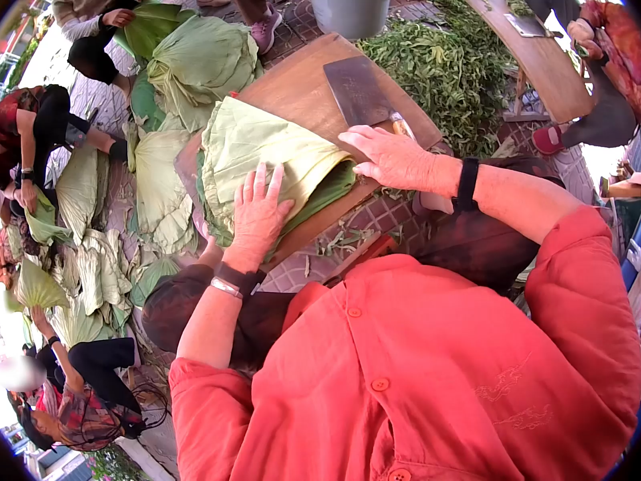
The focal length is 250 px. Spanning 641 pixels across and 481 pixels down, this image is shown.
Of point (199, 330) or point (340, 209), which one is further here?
point (340, 209)

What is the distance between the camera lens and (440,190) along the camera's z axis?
273 mm

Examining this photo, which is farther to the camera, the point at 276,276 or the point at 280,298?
the point at 276,276

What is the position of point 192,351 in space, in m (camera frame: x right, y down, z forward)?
(-0.178, 0.157, 0.287)

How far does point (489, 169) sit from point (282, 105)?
37.2 centimetres

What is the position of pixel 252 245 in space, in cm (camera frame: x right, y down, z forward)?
(-10.1, 0.8, 36.1)

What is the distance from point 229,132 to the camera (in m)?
0.416

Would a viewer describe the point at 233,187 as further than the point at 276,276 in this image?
No

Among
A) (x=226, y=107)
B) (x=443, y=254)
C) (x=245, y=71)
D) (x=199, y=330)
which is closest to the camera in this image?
(x=199, y=330)

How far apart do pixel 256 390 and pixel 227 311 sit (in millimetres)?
126

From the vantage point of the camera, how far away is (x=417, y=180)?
28.4cm

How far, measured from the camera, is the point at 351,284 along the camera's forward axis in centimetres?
30.7

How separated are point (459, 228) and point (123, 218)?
46.73 inches

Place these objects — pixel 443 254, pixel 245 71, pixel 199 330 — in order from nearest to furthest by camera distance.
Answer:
pixel 199 330 < pixel 443 254 < pixel 245 71

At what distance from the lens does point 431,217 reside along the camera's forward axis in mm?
658

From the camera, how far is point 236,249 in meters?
0.357

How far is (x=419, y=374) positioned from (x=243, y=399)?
21.9 cm

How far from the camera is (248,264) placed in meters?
0.352

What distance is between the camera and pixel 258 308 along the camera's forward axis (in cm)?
41.0

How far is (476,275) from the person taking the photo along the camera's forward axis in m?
0.326

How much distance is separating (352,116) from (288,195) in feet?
0.595

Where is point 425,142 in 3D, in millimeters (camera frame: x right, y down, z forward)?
(188, -174, 390)

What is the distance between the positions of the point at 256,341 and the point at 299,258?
0.374 metres
